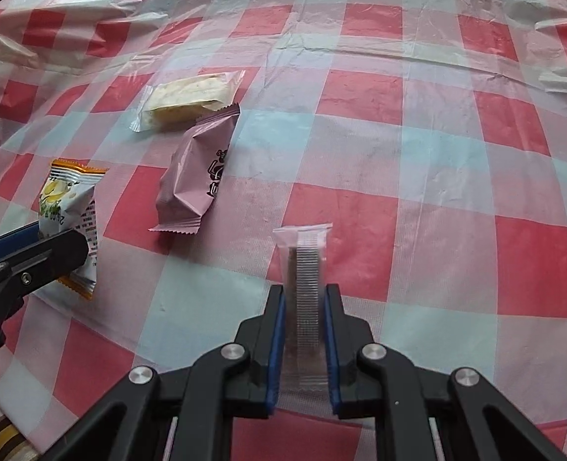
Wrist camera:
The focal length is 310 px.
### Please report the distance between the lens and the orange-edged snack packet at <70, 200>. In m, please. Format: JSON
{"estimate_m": 0.122}

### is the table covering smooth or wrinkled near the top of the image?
wrinkled

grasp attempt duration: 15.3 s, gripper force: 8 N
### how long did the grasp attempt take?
The grasp attempt took 15.3 s.

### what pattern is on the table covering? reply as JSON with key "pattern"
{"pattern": "checked"}

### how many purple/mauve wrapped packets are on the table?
just one

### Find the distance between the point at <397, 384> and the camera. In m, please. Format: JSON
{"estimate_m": 0.066}

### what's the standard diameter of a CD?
A standard CD is 120 mm (12 cm) in diameter.

